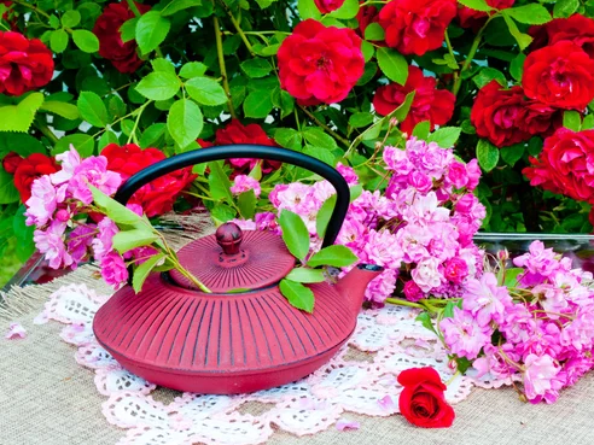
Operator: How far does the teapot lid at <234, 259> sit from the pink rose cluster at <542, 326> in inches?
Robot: 7.9
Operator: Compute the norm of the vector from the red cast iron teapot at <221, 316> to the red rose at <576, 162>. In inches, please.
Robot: 15.6
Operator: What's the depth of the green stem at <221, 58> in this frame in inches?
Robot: 42.9
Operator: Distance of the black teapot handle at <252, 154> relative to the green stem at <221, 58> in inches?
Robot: 14.3
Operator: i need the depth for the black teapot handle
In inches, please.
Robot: 29.4
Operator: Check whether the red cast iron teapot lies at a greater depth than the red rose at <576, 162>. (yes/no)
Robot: no
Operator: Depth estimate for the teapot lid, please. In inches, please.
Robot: 30.4
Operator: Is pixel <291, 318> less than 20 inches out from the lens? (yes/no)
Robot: no
